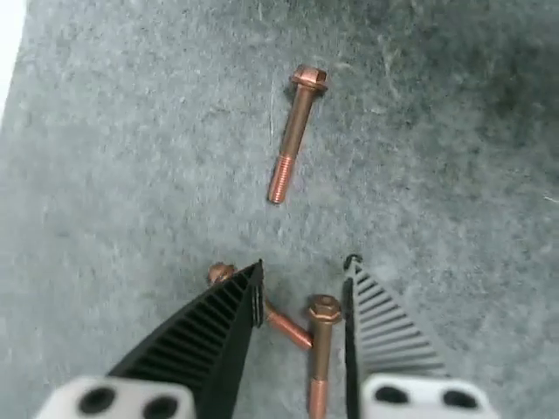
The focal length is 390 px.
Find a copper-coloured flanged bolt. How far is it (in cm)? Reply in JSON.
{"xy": [309, 78], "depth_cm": 19.6}
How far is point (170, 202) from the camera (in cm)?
26.6
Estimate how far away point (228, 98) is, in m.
0.23
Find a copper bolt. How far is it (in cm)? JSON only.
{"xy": [220, 271], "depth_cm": 23.9}
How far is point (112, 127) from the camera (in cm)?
28.2
